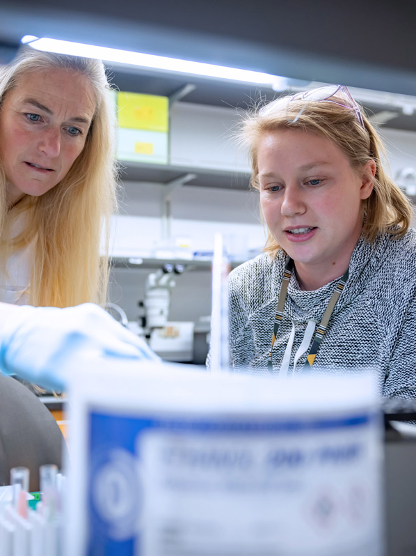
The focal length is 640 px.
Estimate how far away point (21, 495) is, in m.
0.504
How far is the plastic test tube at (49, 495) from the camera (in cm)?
47.2
